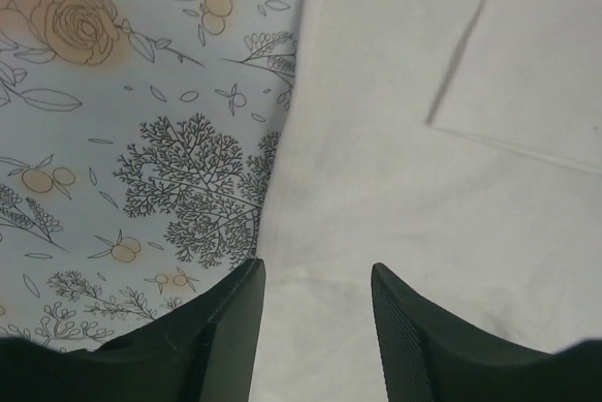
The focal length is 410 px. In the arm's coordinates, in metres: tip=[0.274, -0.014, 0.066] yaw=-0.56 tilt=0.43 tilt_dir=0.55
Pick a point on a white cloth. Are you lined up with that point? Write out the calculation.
White cloth: pixel (534, 248)
Where the gripper would land: (293, 205)
Gap right in the image ≈ 0.143 m
Gap up in the image ≈ -0.040 m
Image right, in the arm's axes = (cos(yaw), sin(yaw)) = (cos(-0.56), sin(-0.56)) = (0.847, -0.531)
Image up, in the arm's axes = (-sin(yaw), cos(yaw)) = (0.531, 0.847)
Move = gap right * image right + gap up * image up = 0.143 * (0.847, -0.531) + (-0.040) * (0.531, 0.847) = (0.100, -0.110) m
Goal = tip + move = (0.274, -0.014) + (0.100, -0.110) = (0.374, -0.124) m
Length of the move = sqrt(0.100^2 + (-0.110)^2) = 0.149 m
Lined up (within 0.02 m)? 0.149 >= 0.02, so no
